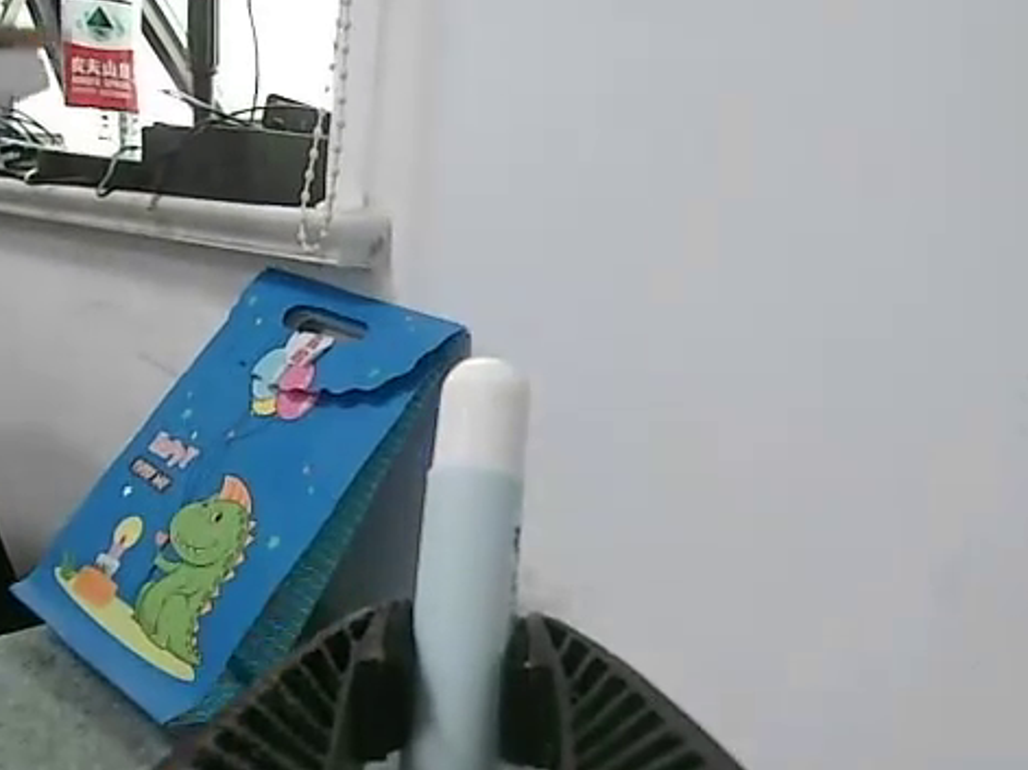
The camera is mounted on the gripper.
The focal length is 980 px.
i need the depth for the blue dinosaur bag
a: 347 mm
b: 894 mm
c: 557 mm
Answer: c
How far does the blue dinosaur bag extend at its longest?
a: 160 mm
b: 711 mm
c: 263 mm
d: 433 mm
Answer: c
